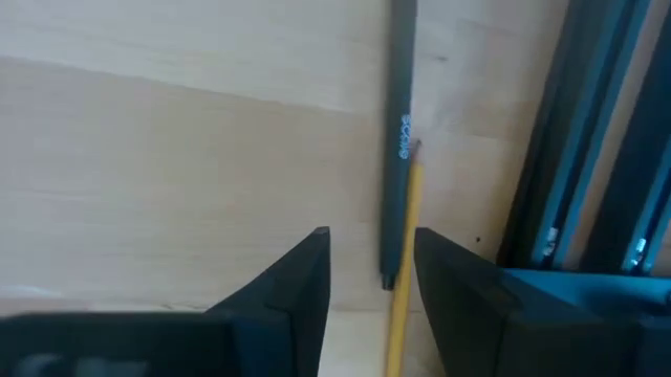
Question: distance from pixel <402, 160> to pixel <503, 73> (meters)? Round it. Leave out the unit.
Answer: 0.06

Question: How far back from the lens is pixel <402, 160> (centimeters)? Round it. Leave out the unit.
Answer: 15

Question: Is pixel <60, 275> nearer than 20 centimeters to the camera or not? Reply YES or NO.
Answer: YES.

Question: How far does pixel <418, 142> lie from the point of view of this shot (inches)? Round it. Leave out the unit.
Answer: 6

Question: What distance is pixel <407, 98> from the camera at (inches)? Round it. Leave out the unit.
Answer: 6

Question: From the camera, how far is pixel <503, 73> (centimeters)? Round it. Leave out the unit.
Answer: 15

